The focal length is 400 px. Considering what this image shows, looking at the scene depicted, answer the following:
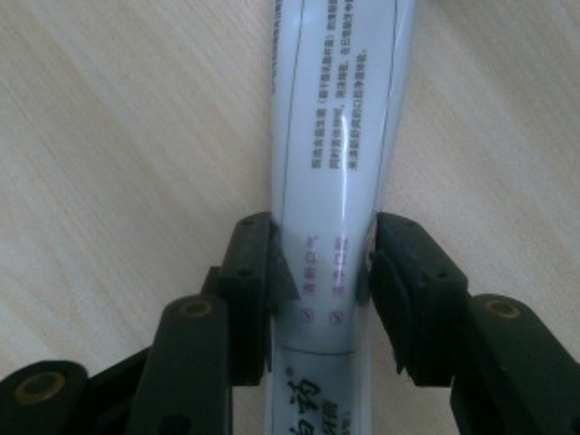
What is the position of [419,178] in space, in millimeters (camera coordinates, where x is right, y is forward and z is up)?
(41, 125, 12)

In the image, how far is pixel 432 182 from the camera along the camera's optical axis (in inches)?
4.93

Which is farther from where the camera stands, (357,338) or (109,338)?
(109,338)

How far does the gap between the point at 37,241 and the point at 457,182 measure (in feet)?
0.441

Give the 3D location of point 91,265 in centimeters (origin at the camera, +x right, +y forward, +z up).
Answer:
(-6.3, 12.4, -1.5)

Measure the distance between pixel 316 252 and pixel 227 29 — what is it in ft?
0.268

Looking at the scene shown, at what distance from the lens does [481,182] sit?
125 mm

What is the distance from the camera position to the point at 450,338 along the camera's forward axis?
0.226ft

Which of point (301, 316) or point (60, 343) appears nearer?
point (301, 316)

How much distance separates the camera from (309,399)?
83mm

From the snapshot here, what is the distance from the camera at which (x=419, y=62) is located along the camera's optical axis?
0.406 feet

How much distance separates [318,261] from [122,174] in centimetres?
7.6

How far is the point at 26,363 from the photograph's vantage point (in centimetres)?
12.4

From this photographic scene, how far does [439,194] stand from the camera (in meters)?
0.125

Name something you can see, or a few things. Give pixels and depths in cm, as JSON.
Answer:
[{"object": "white toothpaste tube", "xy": [339, 136], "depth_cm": 7.9}]

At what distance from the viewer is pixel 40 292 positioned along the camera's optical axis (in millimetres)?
124

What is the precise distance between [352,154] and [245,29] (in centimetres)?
6.8

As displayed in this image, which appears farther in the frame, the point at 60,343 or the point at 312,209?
the point at 60,343
